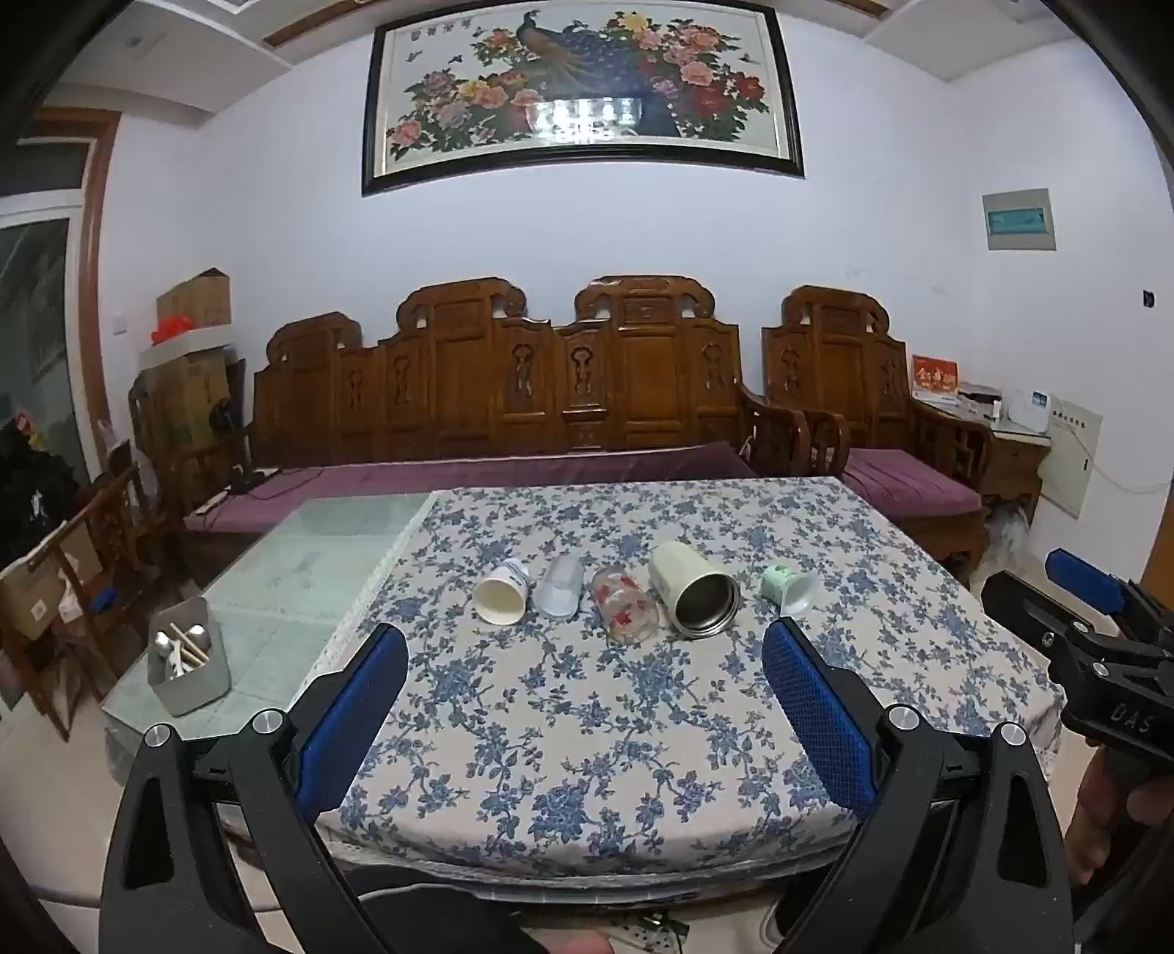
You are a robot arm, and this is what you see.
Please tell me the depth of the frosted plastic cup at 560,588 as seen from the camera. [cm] 58.2
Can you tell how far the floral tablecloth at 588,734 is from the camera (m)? 0.410
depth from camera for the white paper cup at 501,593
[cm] 57.2
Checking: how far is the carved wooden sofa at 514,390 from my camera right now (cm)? 164.0
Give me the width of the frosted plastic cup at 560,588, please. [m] 0.059
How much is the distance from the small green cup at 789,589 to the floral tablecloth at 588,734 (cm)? 33.1
